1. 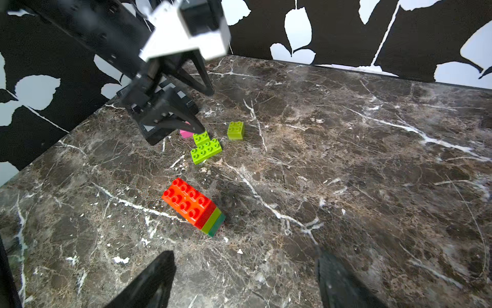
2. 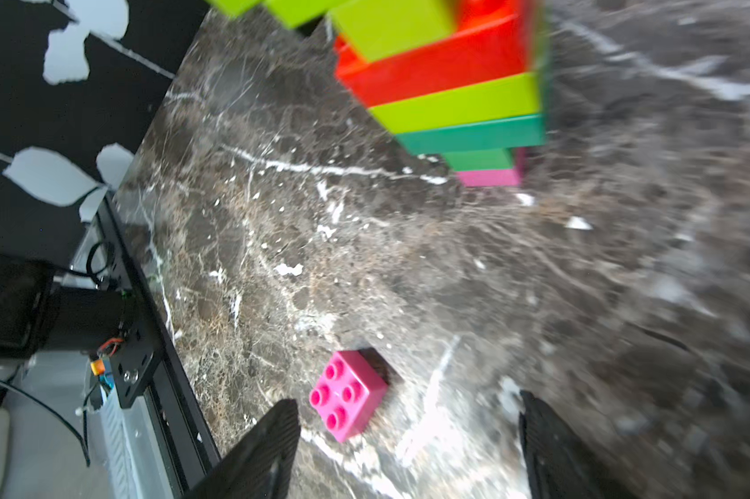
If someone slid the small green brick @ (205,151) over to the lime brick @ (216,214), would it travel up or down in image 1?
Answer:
down
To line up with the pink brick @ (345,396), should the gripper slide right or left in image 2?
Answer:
left
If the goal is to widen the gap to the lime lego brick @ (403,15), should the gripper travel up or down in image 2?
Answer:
down
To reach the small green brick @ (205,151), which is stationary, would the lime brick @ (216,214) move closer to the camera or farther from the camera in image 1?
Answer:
farther
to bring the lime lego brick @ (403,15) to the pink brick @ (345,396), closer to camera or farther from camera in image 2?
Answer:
farther
